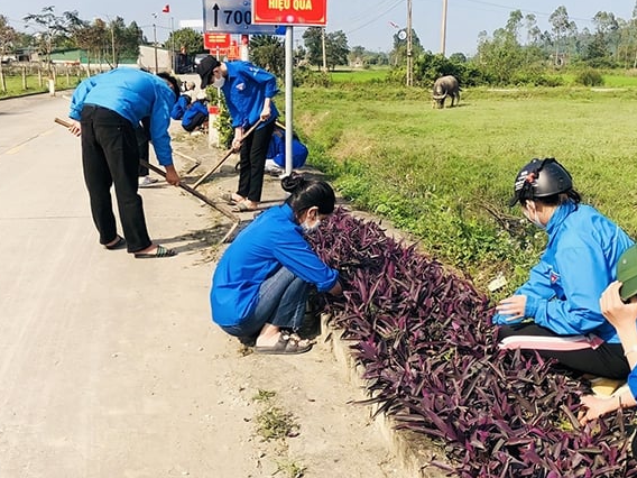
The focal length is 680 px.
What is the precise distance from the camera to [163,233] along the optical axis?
6.57 m

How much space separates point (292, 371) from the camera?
374 cm

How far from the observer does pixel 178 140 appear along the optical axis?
1389 centimetres

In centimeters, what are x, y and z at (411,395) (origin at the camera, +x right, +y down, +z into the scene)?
(38, 65, 284)

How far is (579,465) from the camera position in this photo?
2.41 metres

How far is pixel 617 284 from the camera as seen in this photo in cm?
246

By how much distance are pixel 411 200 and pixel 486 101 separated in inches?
957

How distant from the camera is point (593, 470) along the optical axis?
238 centimetres

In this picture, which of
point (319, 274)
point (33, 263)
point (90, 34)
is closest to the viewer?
point (319, 274)

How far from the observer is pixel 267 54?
43.3 meters

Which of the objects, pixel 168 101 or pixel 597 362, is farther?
pixel 168 101

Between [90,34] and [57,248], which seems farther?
[90,34]

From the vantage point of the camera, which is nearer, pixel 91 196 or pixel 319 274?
pixel 319 274

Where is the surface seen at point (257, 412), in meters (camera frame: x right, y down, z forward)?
(-0.30, 0.84, 3.32)

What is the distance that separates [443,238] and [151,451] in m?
3.20

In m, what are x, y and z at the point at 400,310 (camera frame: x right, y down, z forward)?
(0.45, 0.39, 3.72)

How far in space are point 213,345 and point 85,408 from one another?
3.12 ft

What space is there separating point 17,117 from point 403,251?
17902 mm

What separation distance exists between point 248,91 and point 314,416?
15.2 feet

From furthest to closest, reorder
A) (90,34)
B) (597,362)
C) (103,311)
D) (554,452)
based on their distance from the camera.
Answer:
(90,34), (103,311), (597,362), (554,452)

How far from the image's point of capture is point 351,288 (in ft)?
13.3

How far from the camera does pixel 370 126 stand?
1705 cm

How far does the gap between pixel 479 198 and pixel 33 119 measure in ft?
50.1
